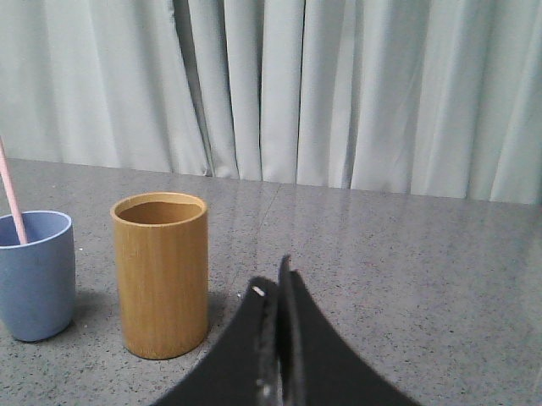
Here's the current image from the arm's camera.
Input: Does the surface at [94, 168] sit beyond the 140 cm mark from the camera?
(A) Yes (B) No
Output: B
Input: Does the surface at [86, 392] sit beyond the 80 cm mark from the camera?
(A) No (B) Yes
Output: A
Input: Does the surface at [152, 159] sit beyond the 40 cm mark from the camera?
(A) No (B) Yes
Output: B
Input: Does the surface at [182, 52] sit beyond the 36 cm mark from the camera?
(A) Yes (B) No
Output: A
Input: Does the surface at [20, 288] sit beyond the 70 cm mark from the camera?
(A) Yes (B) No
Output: B
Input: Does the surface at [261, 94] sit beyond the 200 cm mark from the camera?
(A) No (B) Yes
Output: A
